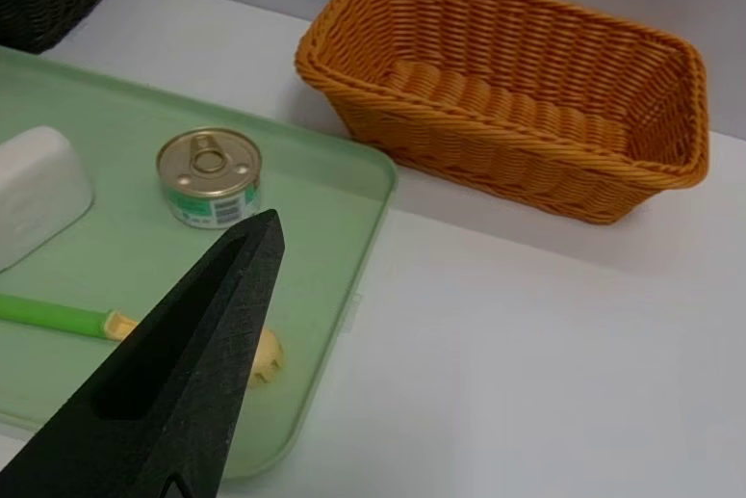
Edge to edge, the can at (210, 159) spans 60 millimeters.
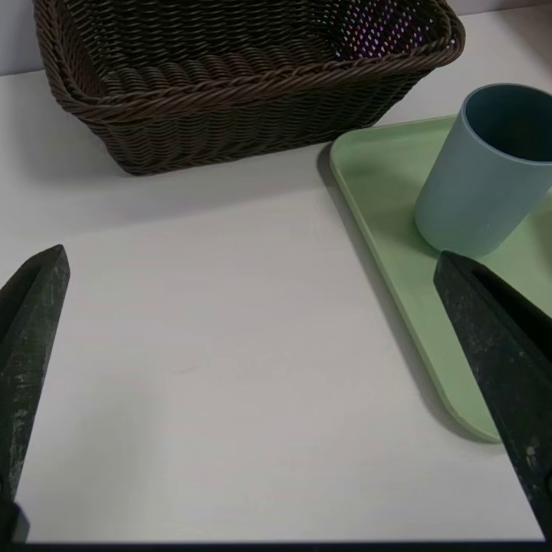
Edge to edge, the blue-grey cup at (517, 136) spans 70 millimeters.
